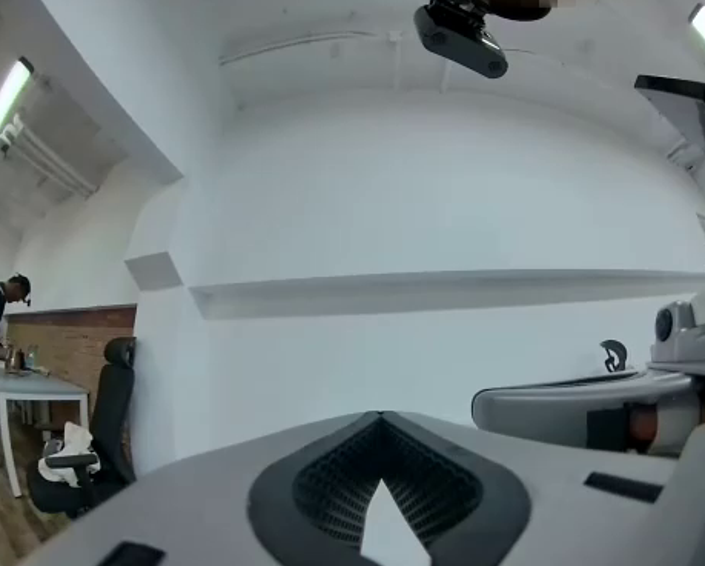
| camera depth of the point at (x=455, y=205) (centimetres) | 116.1 |
| camera-to-point at (x=558, y=312) distance (centimetres) | 103.8 |
| distance from camera to the point at (x=450, y=233) (centimetres) | 110.8 |
| the point at (x=358, y=409) z-depth (centimetres) | 103.4 |
| the point at (x=433, y=383) ↔ the point at (x=455, y=205) distance (centimetres) | 95.1 |
| estimated depth of the point at (x=174, y=302) (centimetres) | 114.1 |
